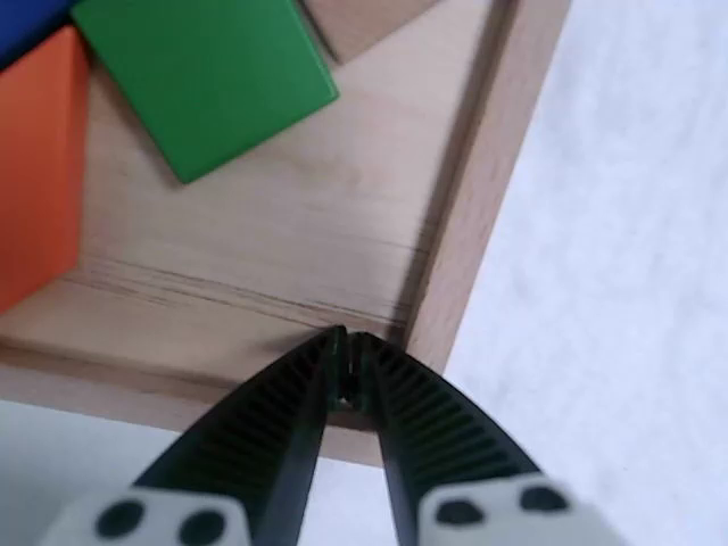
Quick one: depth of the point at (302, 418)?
~10 centimetres
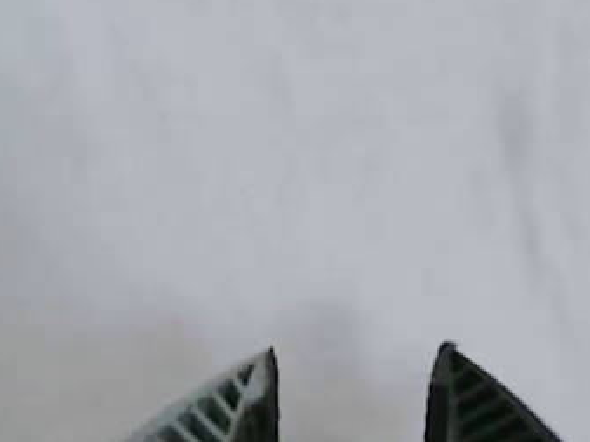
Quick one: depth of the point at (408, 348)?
~14 centimetres
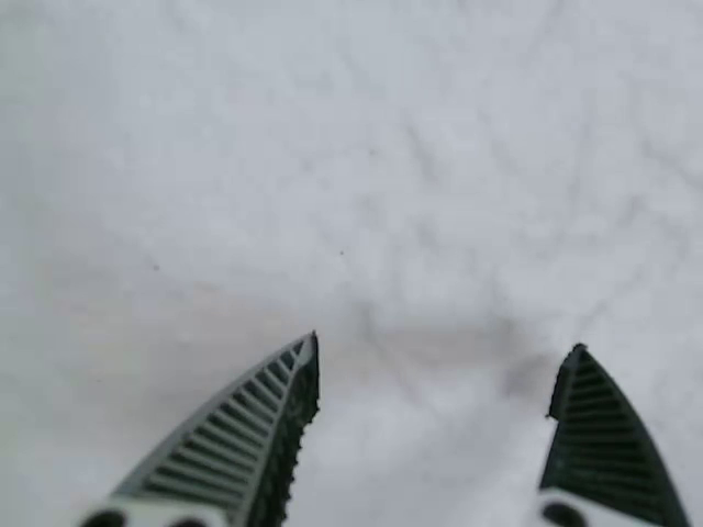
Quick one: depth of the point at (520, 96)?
~11 centimetres
